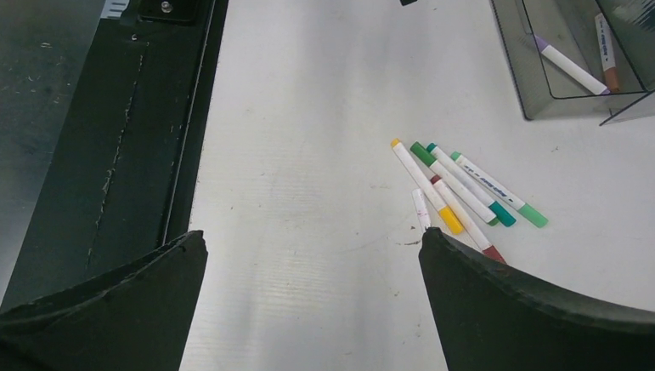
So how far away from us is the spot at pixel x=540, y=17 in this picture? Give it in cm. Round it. 50 centimetres.
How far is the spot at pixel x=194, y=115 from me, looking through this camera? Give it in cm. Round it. 41 centimetres.
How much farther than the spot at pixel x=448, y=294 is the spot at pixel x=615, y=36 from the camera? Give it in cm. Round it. Depth difference is 31 centimetres.
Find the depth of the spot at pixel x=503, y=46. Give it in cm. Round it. Close to 49 centimetres.
